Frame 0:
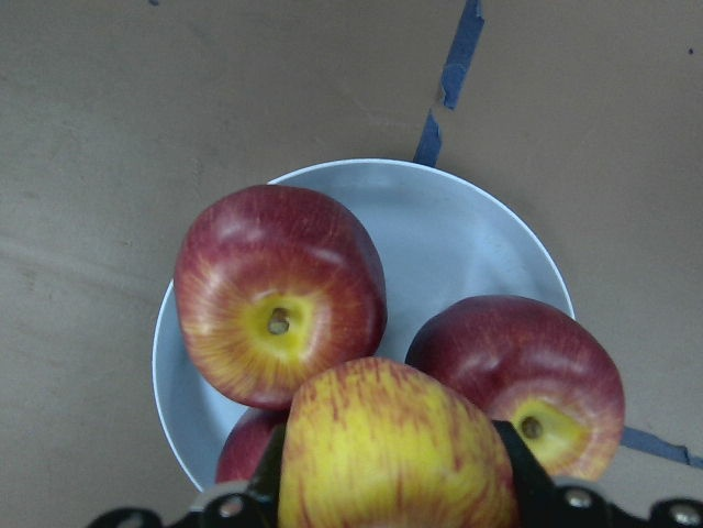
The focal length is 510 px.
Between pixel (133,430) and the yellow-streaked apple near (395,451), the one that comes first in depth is the yellow-streaked apple near (395,451).
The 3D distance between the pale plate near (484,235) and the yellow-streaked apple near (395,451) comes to 0.13 metres.
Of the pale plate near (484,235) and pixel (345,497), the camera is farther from the pale plate near (484,235).
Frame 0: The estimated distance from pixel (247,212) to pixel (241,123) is 0.07 metres.
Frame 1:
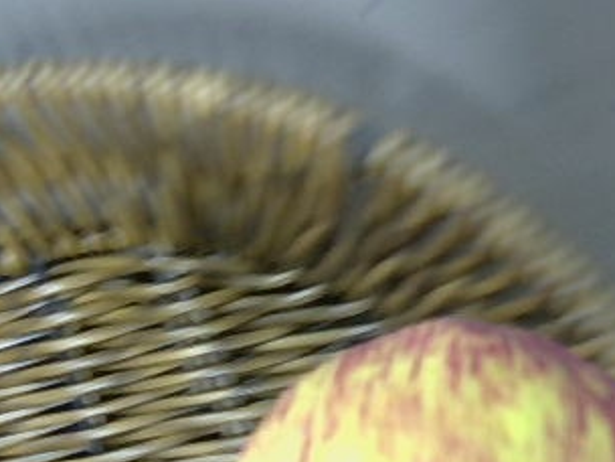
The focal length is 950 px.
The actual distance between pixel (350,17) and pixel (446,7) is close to 0.02 metres.
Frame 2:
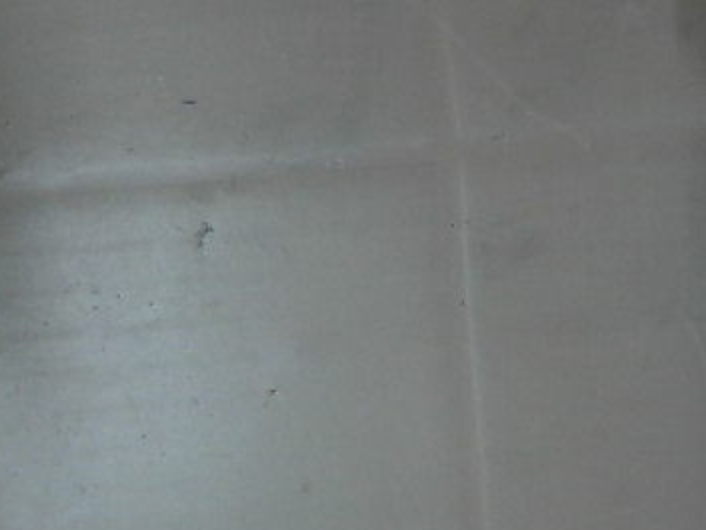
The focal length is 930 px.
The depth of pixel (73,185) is 0.44 metres.
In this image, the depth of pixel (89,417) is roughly 0.46 metres.
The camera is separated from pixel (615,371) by 0.44 metres.
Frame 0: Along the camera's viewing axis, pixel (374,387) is 0.12 metres out.
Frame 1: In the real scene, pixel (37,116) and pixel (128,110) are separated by 0.02 metres, point to point.
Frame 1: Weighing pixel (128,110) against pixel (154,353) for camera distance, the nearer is pixel (128,110).
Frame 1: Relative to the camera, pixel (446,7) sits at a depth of 0.19 metres.
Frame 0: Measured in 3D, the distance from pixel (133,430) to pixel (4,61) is 0.17 metres.
